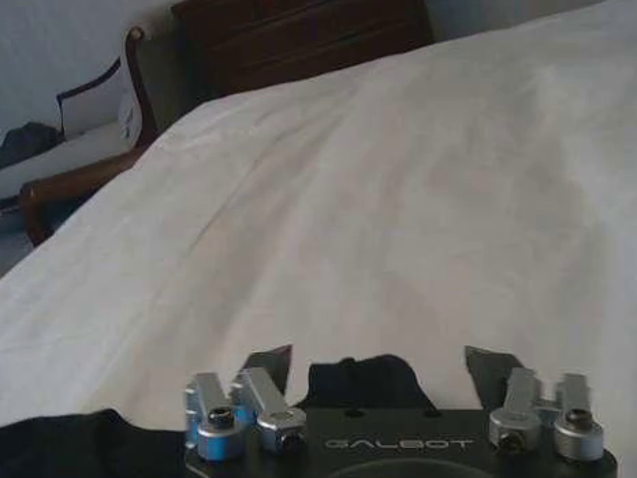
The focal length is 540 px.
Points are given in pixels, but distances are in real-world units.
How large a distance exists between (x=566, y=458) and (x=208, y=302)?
38.1 centimetres

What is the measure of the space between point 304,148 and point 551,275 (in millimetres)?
465

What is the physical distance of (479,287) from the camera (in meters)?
0.356

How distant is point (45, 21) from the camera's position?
3240 millimetres

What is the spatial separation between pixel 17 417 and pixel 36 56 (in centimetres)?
352.7

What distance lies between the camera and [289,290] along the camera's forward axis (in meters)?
0.446

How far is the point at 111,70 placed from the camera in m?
3.277

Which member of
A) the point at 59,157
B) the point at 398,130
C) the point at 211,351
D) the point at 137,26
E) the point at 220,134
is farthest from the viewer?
the point at 59,157

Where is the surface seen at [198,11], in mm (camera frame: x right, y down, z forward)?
(-563, -1078, 2572)

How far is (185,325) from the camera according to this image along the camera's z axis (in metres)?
0.447

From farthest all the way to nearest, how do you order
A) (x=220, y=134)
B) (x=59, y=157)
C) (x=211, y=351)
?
(x=59, y=157) > (x=220, y=134) > (x=211, y=351)

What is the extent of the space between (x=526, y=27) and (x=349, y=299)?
86.6 cm

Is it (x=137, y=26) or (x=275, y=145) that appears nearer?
(x=275, y=145)

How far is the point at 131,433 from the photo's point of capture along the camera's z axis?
0.348 metres

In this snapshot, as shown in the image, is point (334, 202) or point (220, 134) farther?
point (220, 134)

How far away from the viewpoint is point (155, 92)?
2658 mm

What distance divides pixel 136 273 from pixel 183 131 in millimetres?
647

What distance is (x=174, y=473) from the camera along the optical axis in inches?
12.13

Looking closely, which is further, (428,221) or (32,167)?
(32,167)

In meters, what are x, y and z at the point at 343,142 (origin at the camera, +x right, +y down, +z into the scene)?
(0.034, -0.127, 0.708)

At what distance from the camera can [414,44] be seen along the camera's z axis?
245.4cm

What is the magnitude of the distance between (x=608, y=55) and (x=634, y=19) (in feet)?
0.747

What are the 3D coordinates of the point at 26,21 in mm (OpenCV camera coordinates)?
(-1718, -1288, 3263)
